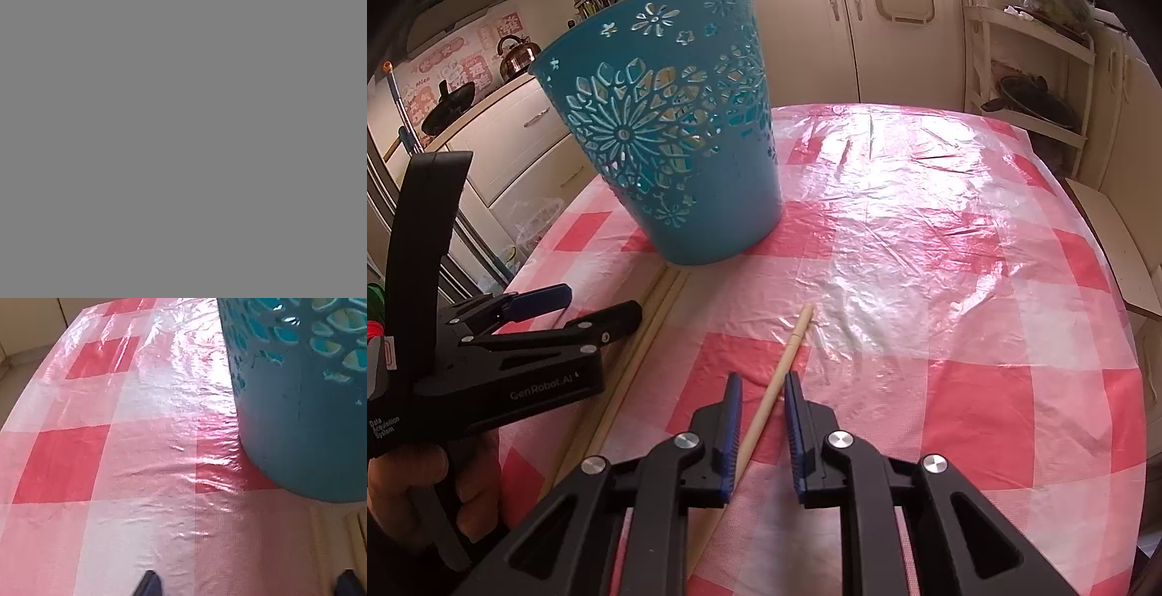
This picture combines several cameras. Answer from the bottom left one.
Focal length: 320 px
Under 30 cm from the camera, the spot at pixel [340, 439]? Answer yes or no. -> yes
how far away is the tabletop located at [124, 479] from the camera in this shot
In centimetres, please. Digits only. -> 16.7
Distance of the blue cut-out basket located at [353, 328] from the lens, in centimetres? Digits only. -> 7.0
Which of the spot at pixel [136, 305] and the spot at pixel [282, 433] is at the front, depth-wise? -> spot at pixel [282, 433]
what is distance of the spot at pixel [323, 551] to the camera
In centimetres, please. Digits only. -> 12.0
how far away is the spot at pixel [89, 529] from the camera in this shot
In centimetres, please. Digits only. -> 14.9
